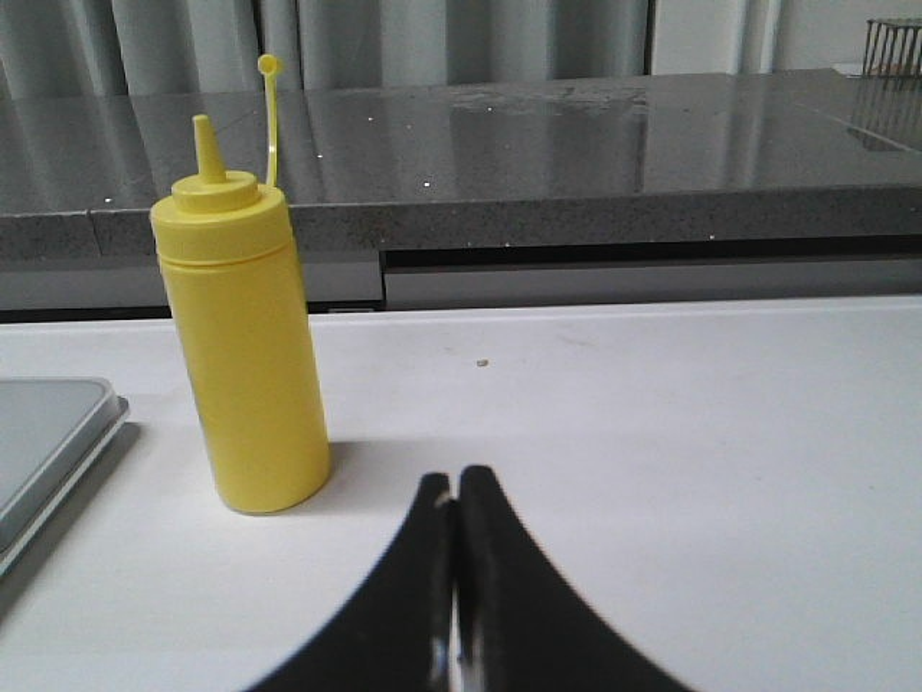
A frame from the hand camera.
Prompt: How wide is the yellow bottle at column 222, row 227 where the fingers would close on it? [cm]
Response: Approximately 5.8 centimeters.

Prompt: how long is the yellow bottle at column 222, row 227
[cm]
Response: Approximately 19.5 centimeters.

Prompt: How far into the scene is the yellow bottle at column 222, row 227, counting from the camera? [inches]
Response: Approximately 11.8 inches.

